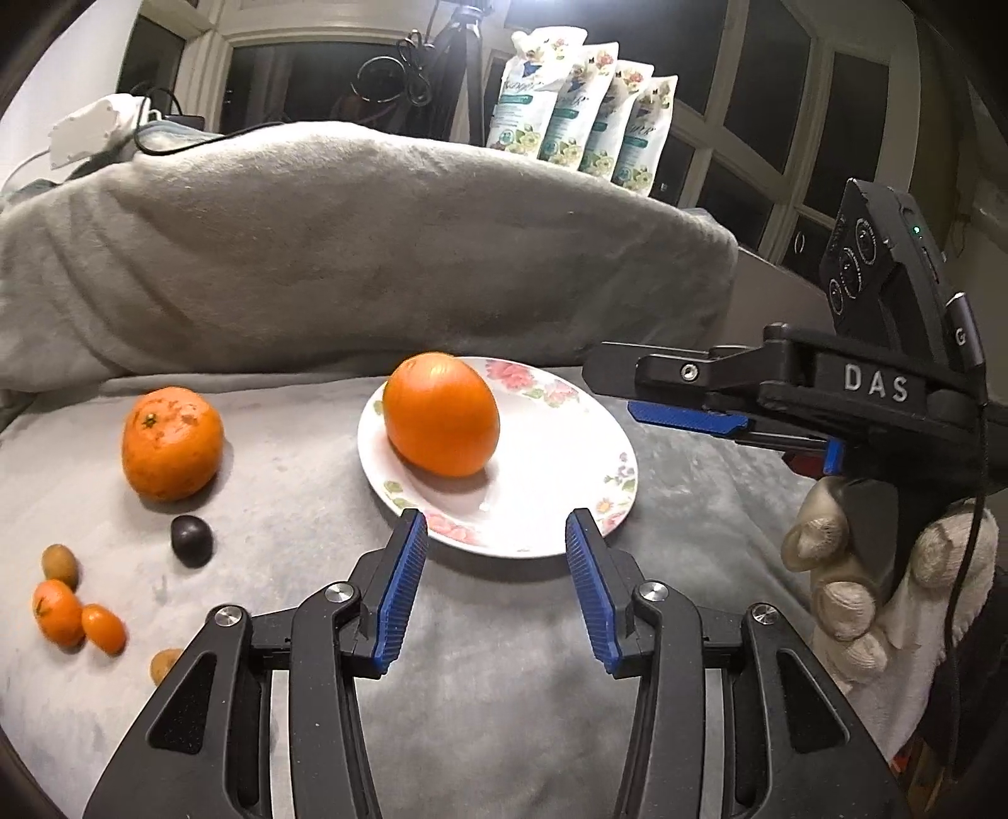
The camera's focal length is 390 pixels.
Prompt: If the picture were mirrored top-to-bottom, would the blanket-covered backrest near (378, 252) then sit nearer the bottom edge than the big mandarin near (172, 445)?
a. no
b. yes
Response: b

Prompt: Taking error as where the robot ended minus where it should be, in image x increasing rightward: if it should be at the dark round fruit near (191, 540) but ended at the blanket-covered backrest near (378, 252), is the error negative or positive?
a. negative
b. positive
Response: b

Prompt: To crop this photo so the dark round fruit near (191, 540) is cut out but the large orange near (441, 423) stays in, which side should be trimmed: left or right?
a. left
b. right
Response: a

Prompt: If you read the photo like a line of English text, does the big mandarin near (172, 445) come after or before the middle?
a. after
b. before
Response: b

